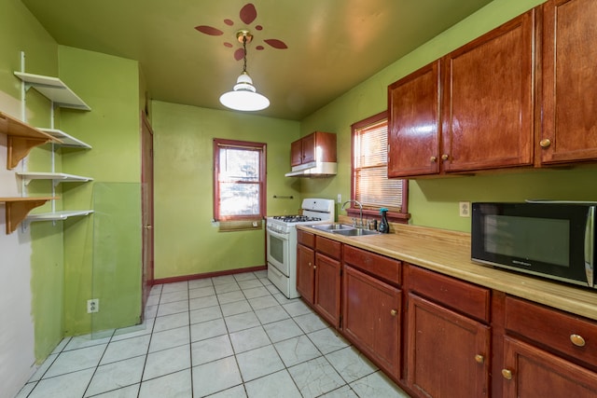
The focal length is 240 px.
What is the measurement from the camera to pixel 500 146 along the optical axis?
4.30 feet

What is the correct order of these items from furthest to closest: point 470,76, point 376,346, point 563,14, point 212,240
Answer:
point 212,240, point 376,346, point 470,76, point 563,14

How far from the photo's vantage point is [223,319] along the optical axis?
2.50m

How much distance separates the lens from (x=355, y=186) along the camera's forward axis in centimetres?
297

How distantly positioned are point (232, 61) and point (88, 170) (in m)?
1.68

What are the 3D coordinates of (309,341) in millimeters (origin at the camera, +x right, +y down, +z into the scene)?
(94, 1251, 2125)

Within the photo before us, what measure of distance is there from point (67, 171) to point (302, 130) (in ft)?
10.2

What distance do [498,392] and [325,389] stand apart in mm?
978

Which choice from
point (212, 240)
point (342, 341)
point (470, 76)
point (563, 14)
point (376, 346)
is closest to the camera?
point (563, 14)

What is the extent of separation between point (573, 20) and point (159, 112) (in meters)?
3.93

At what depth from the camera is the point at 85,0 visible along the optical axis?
64.4 inches

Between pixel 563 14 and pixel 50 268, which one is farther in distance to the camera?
pixel 50 268

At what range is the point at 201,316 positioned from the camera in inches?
101

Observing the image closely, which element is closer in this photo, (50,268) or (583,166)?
(583,166)

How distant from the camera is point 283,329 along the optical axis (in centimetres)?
231

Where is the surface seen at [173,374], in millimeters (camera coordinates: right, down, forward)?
(-900, 1258, 1738)

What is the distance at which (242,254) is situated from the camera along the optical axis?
390cm

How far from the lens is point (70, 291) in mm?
2168

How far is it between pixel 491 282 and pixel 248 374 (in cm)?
164

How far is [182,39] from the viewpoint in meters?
2.05

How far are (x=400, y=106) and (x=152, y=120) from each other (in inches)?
126

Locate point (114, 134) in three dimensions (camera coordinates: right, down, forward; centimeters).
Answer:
(-174, -61, 229)

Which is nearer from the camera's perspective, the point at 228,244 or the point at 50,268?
the point at 50,268
